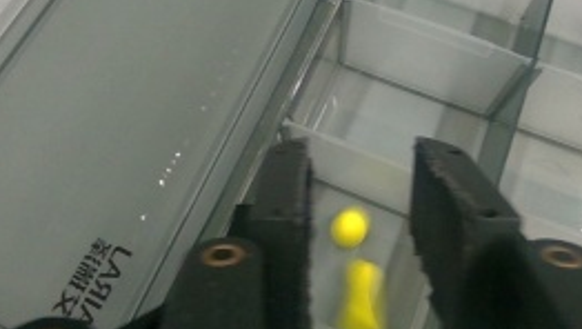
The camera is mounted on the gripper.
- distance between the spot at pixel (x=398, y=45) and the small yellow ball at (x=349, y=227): 2.6 in
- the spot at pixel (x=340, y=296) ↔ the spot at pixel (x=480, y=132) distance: 3.2 in
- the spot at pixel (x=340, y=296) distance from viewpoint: 6.5 in
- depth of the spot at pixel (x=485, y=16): 7.6 in
